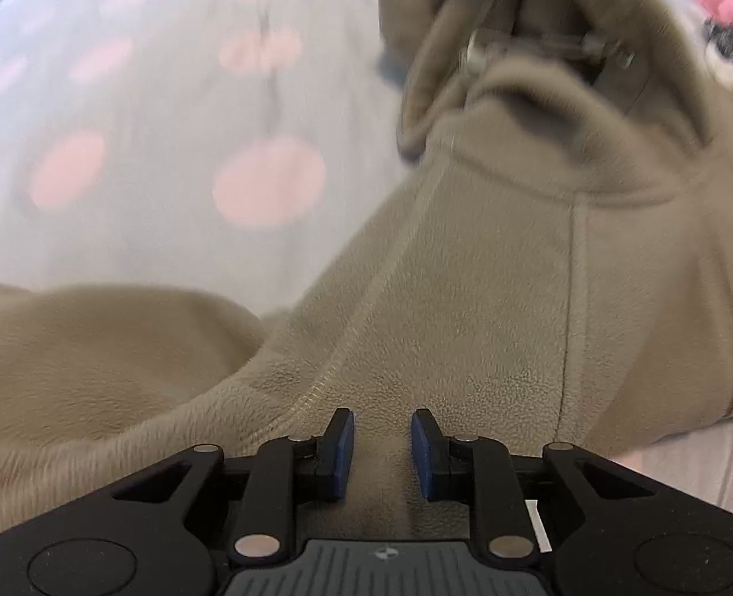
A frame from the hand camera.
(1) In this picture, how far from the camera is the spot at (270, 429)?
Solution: Looks like 12.8 cm.
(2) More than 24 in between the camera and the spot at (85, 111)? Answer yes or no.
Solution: no
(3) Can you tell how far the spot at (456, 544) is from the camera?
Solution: Its depth is about 5.9 cm.
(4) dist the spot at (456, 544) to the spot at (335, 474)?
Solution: Roughly 4.0 cm.
